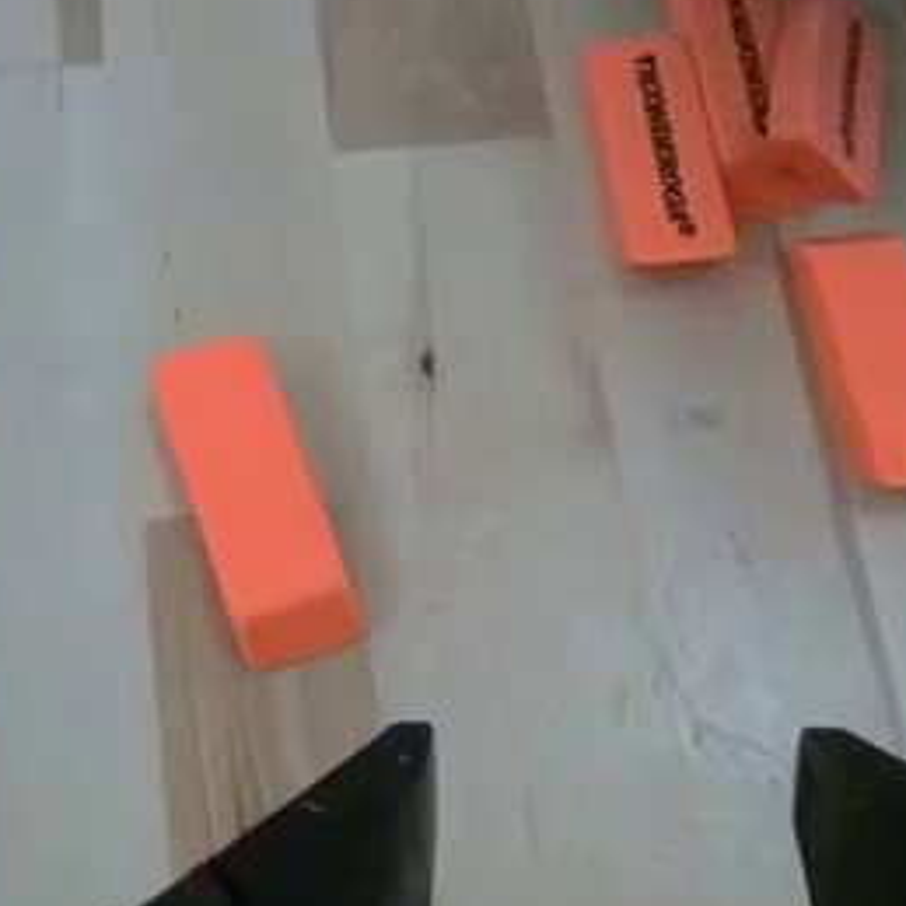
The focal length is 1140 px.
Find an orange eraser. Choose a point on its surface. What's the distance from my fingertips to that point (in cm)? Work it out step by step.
Where the fingertips would meet: pixel (624, 776), depth ≈ 10.9 cm
Orange eraser: pixel (225, 418), depth ≈ 20.1 cm
Forward = object depth - fingertip depth = 20.1 - 10.9 = 9.2 cm
Right of the fingertips ≈ -6.1 cm
Down from the fingertips ≈ -4.7 cm
Total distance = √(forward² + right² + down²) = √(9.2² + (-6.1)² + (-4.7)²) = 12.0 cm
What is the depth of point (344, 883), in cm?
7.4
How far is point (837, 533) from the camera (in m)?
0.22
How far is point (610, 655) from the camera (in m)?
0.21
